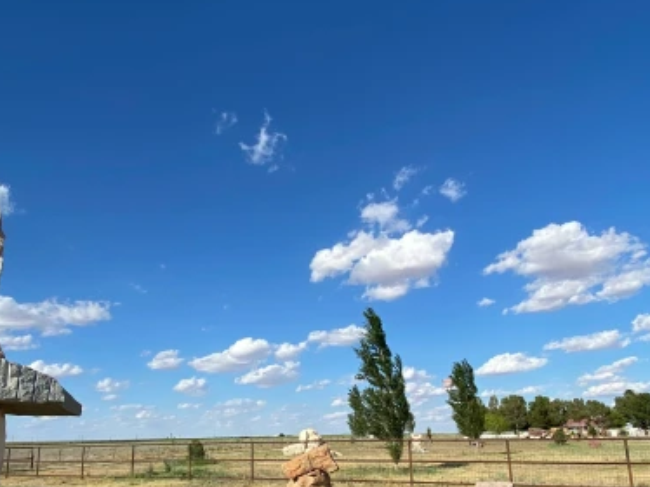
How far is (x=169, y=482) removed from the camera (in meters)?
21.1

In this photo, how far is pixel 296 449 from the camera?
1653 cm

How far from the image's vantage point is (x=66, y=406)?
7525mm

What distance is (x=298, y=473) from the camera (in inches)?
596

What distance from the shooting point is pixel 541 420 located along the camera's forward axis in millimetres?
74885

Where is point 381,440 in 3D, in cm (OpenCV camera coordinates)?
(299, 1068, 3096)

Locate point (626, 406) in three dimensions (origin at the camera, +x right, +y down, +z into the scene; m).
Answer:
(35.58, 19.63, 69.82)

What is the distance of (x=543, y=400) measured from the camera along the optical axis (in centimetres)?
7667

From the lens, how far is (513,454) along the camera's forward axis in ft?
112

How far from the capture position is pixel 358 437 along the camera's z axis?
111 feet

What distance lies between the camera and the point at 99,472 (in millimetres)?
30303
